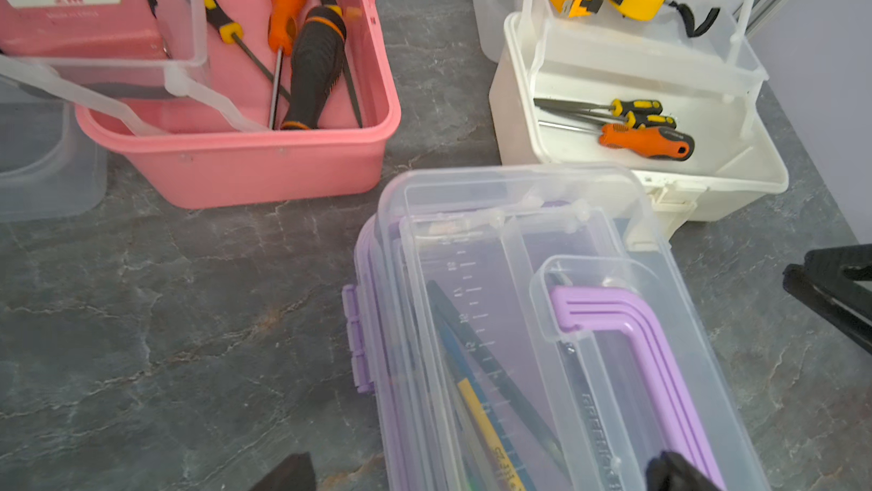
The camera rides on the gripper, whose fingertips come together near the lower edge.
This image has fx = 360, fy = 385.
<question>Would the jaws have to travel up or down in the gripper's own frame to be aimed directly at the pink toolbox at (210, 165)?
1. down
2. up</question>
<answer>2.</answer>
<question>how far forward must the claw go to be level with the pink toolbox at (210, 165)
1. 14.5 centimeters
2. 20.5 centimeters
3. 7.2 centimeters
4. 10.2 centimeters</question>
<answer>1.</answer>
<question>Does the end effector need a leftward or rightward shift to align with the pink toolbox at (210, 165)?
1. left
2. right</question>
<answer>1.</answer>
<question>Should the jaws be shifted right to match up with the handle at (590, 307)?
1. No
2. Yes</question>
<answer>2.</answer>
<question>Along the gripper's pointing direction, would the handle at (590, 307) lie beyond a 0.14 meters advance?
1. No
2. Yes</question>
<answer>1.</answer>
